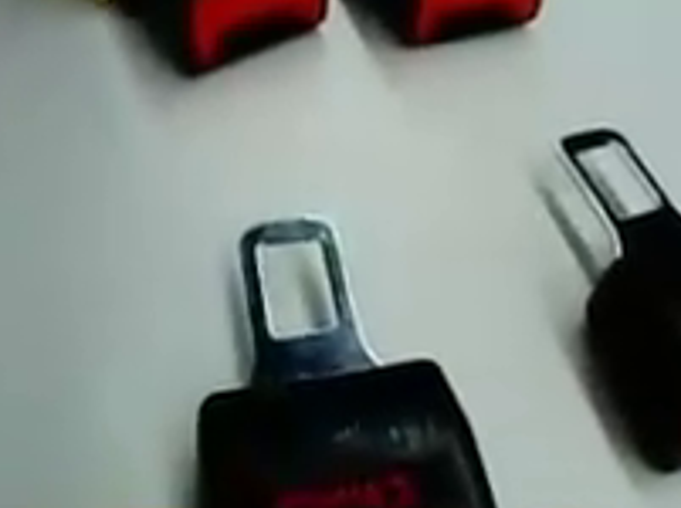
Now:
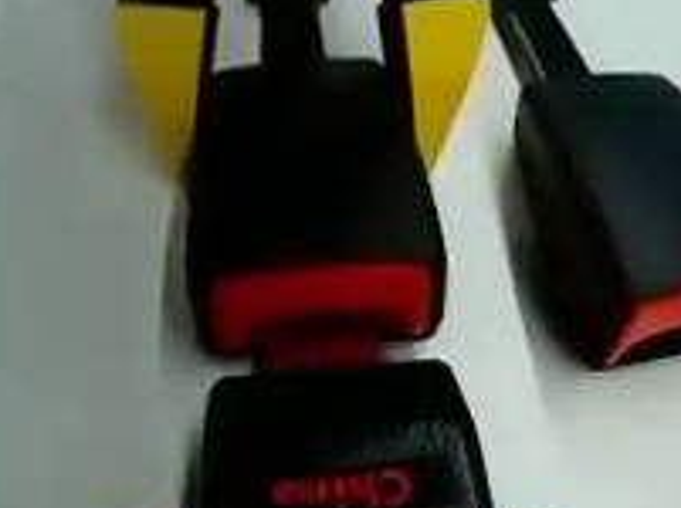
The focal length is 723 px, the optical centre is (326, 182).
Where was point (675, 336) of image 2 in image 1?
[466, 15]
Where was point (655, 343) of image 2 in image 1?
[452, 20]
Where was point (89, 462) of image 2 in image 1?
[51, 160]
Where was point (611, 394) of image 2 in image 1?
[429, 66]
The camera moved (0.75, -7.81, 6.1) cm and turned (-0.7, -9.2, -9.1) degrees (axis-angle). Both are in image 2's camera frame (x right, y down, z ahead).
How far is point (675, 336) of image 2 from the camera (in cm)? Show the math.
Same point in image 1: (466, 15)
Lens distortion: too large to triangulate
Depth ~ 14.4 cm
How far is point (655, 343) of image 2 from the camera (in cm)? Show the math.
Same point in image 1: (452, 20)
Lens distortion: too large to triangulate
Depth ~ 14.4 cm
